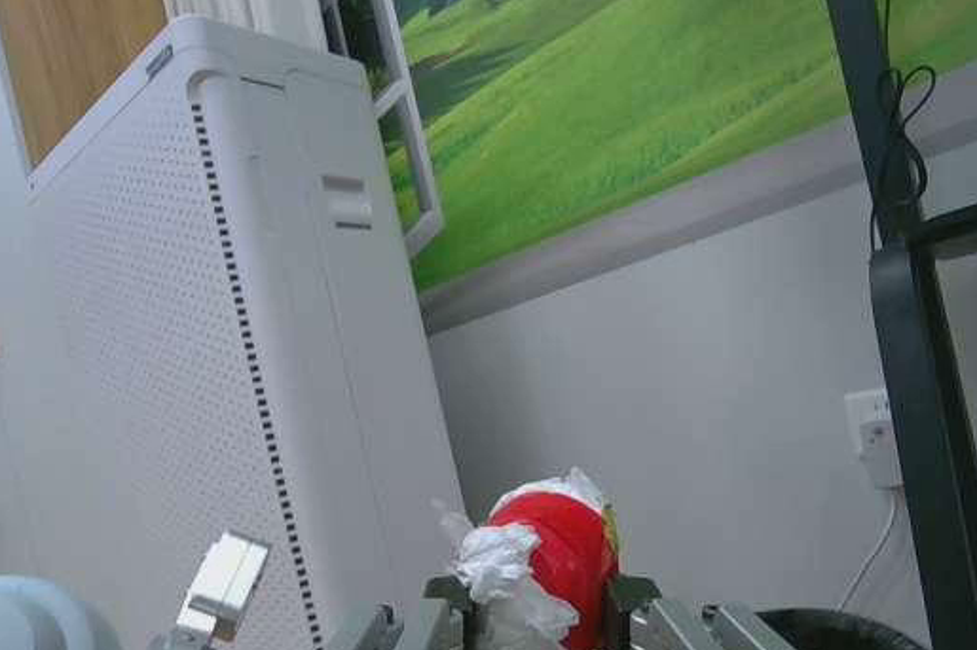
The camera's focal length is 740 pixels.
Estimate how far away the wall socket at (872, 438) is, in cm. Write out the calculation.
True size ≈ 12.3 cm
Opposite edges: (863, 390), (881, 487)
Size in pixels = √((881 − 863)² + (487 − 390)²) = 99 px
Distance = focal length × true size / size in pixels = 740 × 12.3 / 99 = 91.9 cm
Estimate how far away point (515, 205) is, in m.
1.229
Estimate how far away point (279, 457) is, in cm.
87.5
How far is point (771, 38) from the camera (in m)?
0.938
